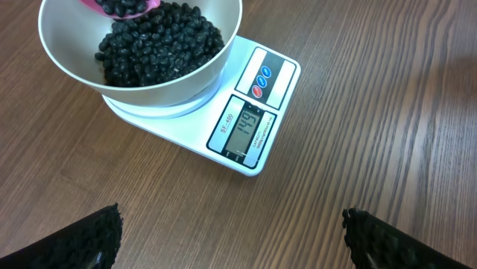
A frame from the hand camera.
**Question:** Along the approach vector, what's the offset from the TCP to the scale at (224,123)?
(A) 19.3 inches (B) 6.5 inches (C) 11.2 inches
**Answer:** (B)

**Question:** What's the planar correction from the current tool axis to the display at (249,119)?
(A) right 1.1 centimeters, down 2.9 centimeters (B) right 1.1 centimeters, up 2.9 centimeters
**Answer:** (A)

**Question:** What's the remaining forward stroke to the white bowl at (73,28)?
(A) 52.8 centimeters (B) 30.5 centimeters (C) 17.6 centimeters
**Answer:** (C)

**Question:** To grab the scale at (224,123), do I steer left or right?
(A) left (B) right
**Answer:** (A)

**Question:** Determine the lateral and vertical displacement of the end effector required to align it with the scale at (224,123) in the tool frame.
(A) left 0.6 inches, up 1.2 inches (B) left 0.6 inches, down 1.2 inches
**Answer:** (B)

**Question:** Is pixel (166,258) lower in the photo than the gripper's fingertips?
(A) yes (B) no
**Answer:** (A)

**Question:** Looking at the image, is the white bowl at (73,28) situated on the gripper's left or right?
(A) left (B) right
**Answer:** (A)

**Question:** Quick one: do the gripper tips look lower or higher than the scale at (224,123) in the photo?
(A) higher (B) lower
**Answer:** (B)

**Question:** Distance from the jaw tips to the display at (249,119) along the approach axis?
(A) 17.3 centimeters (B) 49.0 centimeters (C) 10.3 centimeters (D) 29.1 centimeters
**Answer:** (A)

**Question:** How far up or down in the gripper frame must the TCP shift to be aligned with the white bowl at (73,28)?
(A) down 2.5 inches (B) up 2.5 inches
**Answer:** (B)

